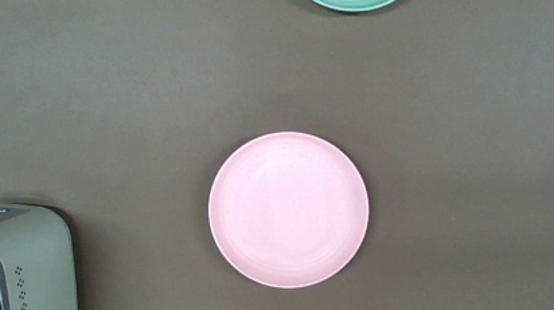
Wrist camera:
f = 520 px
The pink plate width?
19.8cm

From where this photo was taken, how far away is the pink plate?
66.5cm

